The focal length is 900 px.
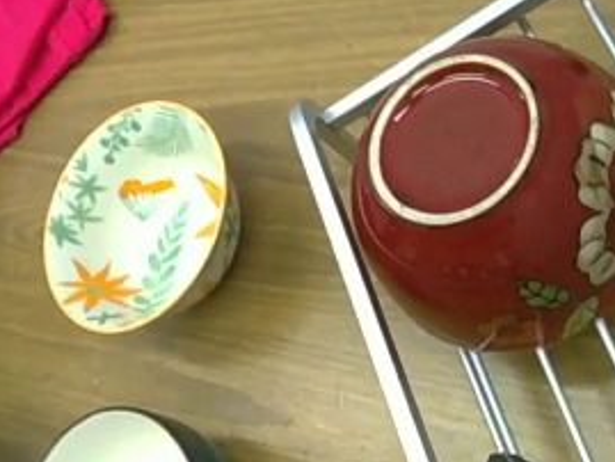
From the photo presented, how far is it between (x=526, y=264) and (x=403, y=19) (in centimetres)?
21.1

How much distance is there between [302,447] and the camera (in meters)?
0.422

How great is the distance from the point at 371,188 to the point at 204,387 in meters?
0.190

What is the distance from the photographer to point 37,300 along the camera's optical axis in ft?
1.813

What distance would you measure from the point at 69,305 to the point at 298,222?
0.125m

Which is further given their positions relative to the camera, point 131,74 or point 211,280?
point 131,74

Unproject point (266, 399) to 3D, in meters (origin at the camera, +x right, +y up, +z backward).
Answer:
(-0.021, -0.084, -0.441)

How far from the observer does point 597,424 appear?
0.356m

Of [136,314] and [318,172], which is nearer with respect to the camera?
[318,172]

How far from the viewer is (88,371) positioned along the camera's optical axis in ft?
1.677

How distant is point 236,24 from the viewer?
0.533 m

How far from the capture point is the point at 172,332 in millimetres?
486

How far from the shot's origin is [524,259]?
0.295 m

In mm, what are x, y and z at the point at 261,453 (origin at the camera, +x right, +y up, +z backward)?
(-23, -110, -432)

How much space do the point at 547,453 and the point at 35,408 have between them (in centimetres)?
30.9

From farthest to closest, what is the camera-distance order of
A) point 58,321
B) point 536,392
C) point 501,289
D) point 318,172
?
1. point 58,321
2. point 536,392
3. point 318,172
4. point 501,289

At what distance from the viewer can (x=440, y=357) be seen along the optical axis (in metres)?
0.400

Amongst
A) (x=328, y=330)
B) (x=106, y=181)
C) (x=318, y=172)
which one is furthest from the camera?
(x=106, y=181)

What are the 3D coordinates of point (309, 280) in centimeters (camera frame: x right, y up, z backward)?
(0.1, -2.5, -45.0)

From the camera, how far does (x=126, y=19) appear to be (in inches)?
23.14

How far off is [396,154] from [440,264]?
0.133 feet

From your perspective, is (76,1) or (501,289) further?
(76,1)

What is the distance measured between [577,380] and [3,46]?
441 millimetres
